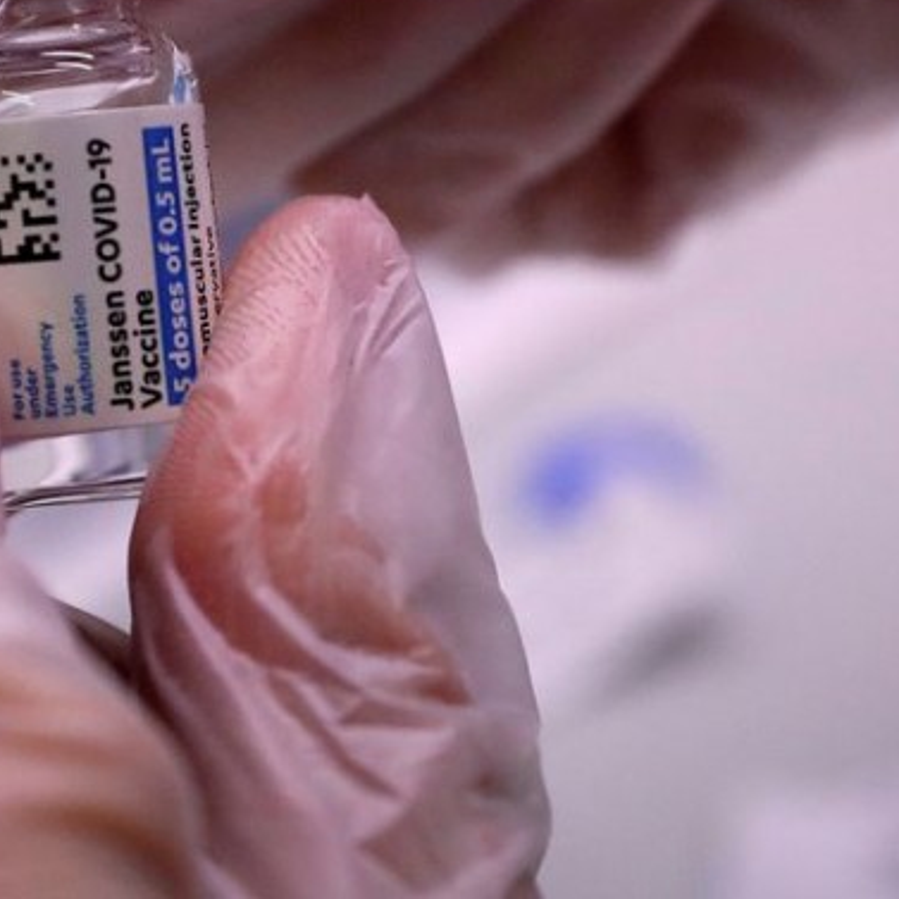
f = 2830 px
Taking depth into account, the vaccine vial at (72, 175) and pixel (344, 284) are two centimetres apart.
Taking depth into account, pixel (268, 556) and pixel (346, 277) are two centimetres apart.
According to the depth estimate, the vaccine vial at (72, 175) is fifteen centimetres from the camera.
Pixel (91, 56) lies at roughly seventeen centimetres from the camera.
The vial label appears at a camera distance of sixteen centimetres.
